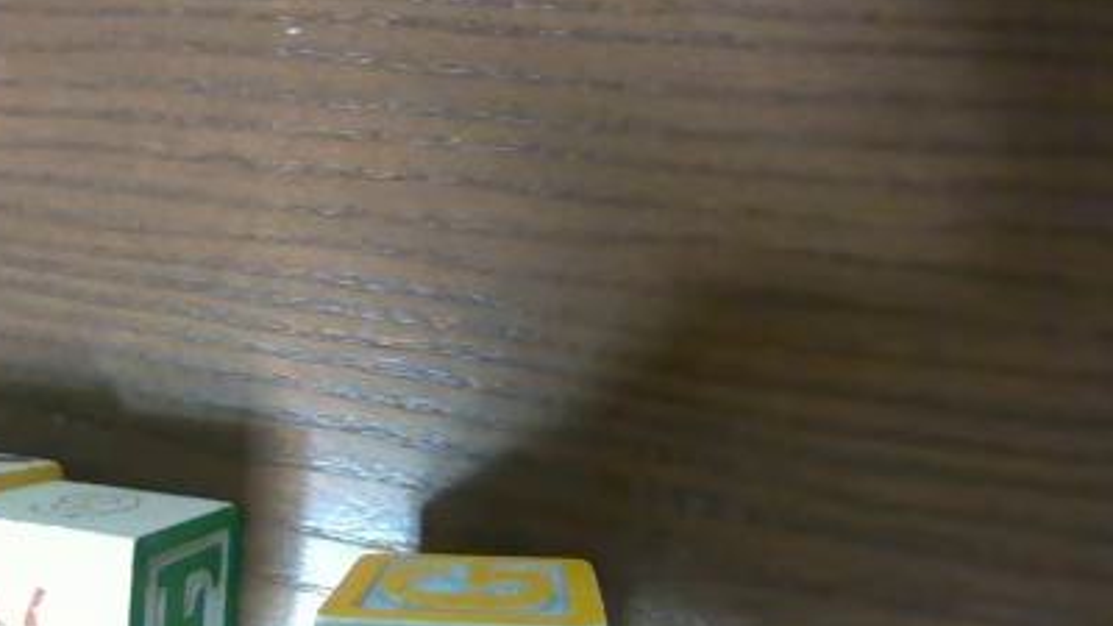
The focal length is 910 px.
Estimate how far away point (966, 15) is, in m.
0.11
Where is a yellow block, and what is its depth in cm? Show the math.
Location: (404, 588)
Edge pixels: (341, 585), (600, 594)
Size in pixels = √((600 − 341)² + (594 − 585)²) = 259 px
True size ≈ 2.8 cm
Distance from the camera = focal length × true size ÷ size in pixels = 910 × 2.8 ÷ 259 = 9.8 cm
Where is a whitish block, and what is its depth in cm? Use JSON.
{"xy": [76, 577], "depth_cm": 10.8}
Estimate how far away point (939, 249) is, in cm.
11.4
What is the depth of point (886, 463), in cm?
11.6
